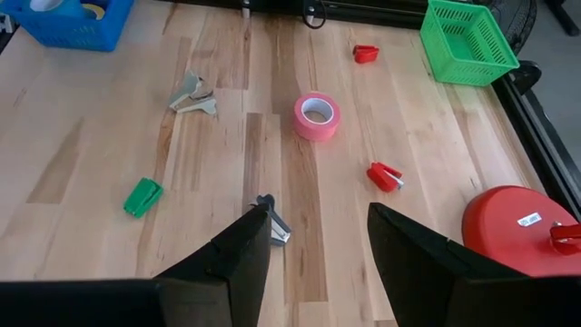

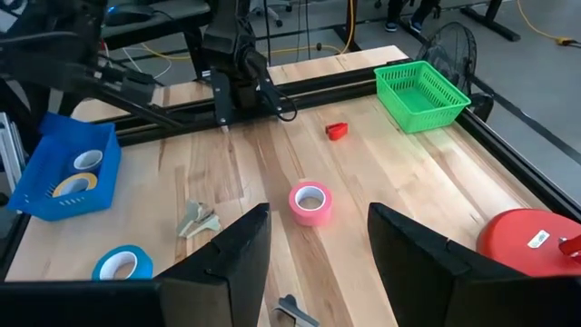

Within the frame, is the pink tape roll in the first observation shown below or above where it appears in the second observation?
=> Above.
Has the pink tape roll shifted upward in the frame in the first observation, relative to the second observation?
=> Yes.
